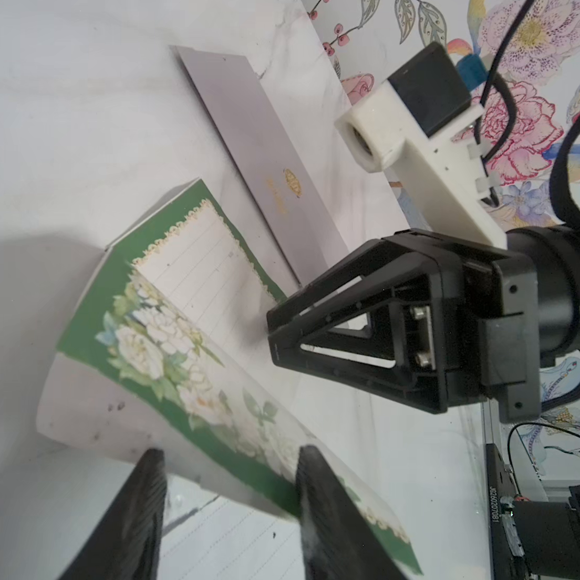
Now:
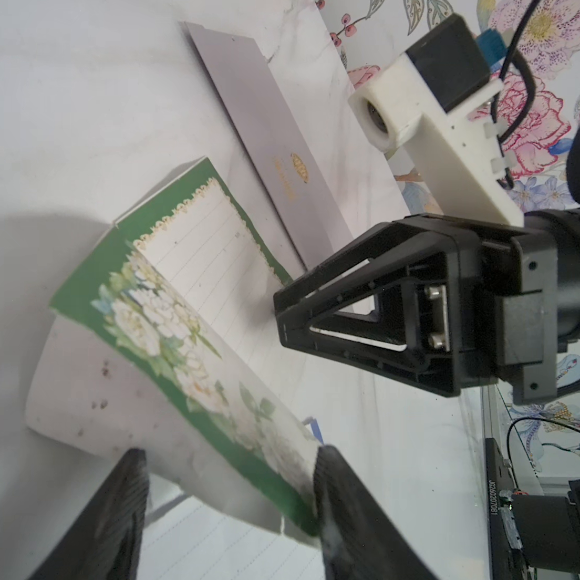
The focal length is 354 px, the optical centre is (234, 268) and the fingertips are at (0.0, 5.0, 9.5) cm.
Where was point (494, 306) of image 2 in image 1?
[477, 327]
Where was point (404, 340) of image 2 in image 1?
[394, 356]
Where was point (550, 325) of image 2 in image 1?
[533, 346]
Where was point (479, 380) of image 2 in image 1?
[467, 399]
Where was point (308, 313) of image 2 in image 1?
[298, 332]
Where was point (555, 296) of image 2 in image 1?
[536, 316]
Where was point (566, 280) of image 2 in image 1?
[549, 298]
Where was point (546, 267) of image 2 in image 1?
[526, 290]
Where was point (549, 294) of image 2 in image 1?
[530, 316]
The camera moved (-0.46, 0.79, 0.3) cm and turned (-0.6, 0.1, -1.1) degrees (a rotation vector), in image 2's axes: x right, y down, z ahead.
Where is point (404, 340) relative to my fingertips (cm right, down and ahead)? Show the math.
In image 1: (394, 356)
Lens distortion: small
Corrected for the turn = (394, 356) rotated by (0.6, -0.1, 1.1) degrees = (391, 355)
Parallax in y = 355 - 340 = 15 px
Pixels from centre = 355 - 268 = 87 px
Depth = (focal length * move down - pixels from centre * move ahead) / parallax = (354 * 0.79 - 87 * 0.3) / 15 = (279.66 - 26.1) / 15 = 253.56 / 15 = 16.9 cm
Right of the camera: about 8.1 cm
Down from the camera: about 3.2 cm
From the fingertips = (right, down, depth) - fingertips = (8.1, 3.2, 16.9) - (0.0, 5.0, 9.5) = (8.1, -1.8, 7.4) cm
Between the fingers? no
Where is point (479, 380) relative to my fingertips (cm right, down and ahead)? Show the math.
In image 1: (467, 399)
Lens distortion: small, but non-square pixels can throw off triangulation
Depth: about 14.6 cm
Right of the camera: about 10.1 cm
Down from the camera: about 4.3 cm
From the fingertips = (right, down, depth) - fingertips = (10.1, 4.3, 14.6) - (0.0, 5.0, 9.5) = (10.1, -0.7, 5.1) cm
Between the fingers? no
